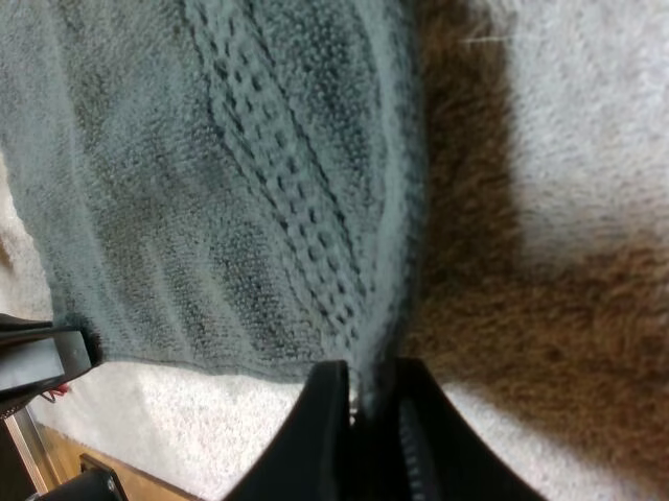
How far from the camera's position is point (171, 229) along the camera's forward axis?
0.664 ft

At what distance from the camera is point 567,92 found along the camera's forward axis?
0.308 ft

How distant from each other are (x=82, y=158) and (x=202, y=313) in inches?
3.01

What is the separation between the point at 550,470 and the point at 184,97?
4.80 inches

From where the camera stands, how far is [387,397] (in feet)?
0.338

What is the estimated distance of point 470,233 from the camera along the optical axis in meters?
0.116

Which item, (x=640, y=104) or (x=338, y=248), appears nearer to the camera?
(x=640, y=104)

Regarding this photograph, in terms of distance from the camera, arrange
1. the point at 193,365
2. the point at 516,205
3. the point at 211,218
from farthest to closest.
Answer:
the point at 193,365
the point at 211,218
the point at 516,205

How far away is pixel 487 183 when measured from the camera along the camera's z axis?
11.0 centimetres

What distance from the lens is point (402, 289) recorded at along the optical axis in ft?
0.409

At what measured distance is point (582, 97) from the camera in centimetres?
9.2

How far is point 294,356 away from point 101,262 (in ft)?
0.411

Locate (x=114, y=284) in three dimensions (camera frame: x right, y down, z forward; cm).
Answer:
(-9.2, 1.0, 25.9)

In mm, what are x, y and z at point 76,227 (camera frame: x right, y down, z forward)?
(-111, -14, 269)

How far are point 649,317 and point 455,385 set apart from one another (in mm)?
47

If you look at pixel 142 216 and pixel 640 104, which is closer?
pixel 640 104

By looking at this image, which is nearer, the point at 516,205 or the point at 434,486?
the point at 434,486

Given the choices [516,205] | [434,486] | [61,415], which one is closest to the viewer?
[434,486]

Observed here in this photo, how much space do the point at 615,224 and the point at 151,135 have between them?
135mm

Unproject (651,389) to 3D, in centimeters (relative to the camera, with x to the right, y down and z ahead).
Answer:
(4.8, 2.0, 10.0)

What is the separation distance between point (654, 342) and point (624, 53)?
43 millimetres

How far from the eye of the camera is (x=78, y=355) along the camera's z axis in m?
0.304

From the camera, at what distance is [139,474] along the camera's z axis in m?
0.366
